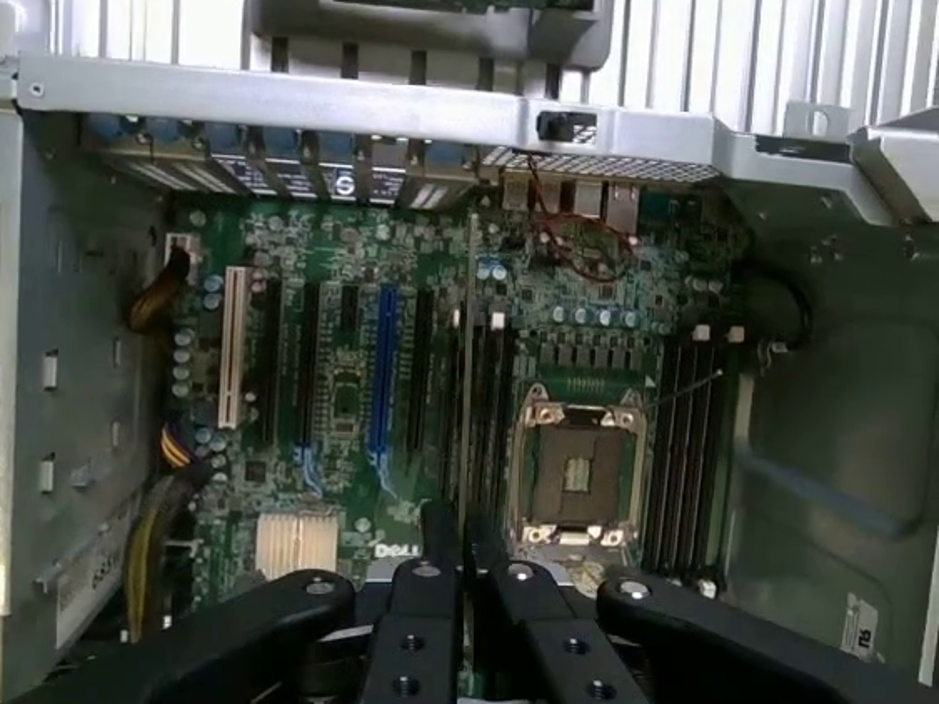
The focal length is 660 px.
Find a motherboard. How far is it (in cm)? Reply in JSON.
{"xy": [381, 359], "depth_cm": 36.1}
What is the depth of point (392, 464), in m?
0.37
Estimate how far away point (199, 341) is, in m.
0.36
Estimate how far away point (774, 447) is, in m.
0.35
